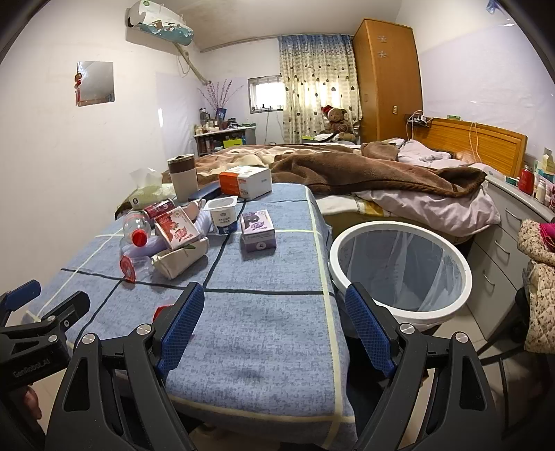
How far off is point <103, 247> from whoever took this picture? Tell me briefly.
Answer:
Roughly 39.4 centimeters.
How far off is point <319, 375> from whoever took this picture? Tell me briefly.
Answer:
Roughly 15.5 centimeters.
How far off is point <342, 227> from whoever took this picture? Tell me briefly.
Answer:
Roughly 76.1 centimeters.
How far off is point <320, 146> from whoever took this picture? Tell me briefly.
Answer:
Roughly 176.3 centimeters.
How far off is point <302, 331> from whoever took this picture? Tell me briefly.
Answer:
Roughly 20.3 centimeters.
How far off is point <404, 107> from whoever took this picture? Tell me briefly.
Answer:
Roughly 159.3 centimeters.
Please tell me the depth of point <204, 248> as seen from the camera. Tell me briefly.
Answer:
About 31.9 centimeters from the camera.
Work out how far point <204, 248> is from point <103, 247>. Tell me briefly.
Answer:
About 30.6 centimeters.
